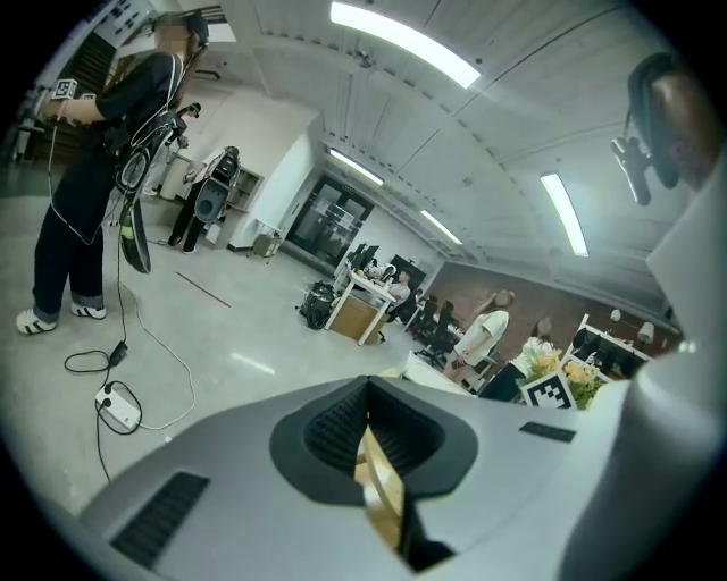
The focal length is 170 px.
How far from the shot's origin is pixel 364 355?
6.599 ft

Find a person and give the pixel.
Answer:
[85,183]

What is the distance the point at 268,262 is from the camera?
306.2cm

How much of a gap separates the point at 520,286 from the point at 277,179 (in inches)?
201.38

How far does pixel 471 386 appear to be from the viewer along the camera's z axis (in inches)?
104.29

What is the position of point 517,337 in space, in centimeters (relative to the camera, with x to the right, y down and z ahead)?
(283.5, 84.0, 247.1)

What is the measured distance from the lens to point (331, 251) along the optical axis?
457.7 centimetres

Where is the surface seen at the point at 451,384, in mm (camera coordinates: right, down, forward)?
(249, 261, 419)

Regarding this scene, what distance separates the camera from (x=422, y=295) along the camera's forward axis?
496.5cm

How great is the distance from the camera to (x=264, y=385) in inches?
35.81

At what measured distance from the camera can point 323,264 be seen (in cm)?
463.5

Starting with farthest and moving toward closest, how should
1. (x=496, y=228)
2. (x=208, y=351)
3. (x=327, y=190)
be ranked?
1. (x=327, y=190)
2. (x=496, y=228)
3. (x=208, y=351)

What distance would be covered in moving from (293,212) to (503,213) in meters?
4.695

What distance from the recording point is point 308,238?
4403 mm

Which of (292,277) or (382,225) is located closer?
(292,277)

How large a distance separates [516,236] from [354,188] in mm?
3905

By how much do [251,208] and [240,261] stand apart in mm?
886

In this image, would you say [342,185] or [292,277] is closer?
[292,277]
